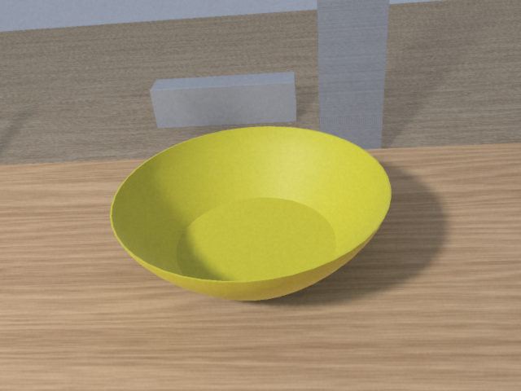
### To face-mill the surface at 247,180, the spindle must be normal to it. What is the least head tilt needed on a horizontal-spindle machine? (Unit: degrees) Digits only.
42

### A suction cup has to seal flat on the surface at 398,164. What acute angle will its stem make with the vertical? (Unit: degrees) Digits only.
0

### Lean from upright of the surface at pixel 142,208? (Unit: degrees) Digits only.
35

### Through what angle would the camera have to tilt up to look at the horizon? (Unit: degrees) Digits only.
33

